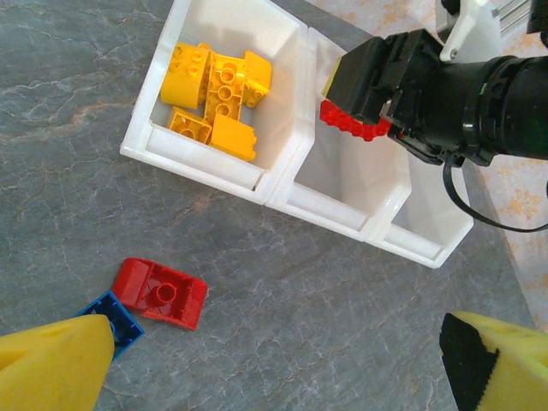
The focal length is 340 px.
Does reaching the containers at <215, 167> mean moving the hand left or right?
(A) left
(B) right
A
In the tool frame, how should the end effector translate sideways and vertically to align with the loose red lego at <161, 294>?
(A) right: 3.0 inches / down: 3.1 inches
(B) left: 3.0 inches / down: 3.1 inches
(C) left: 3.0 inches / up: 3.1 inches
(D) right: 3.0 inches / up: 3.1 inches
B
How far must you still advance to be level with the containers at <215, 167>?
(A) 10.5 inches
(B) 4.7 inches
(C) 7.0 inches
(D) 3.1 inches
C
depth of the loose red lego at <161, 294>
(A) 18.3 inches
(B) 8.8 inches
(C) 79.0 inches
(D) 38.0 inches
B
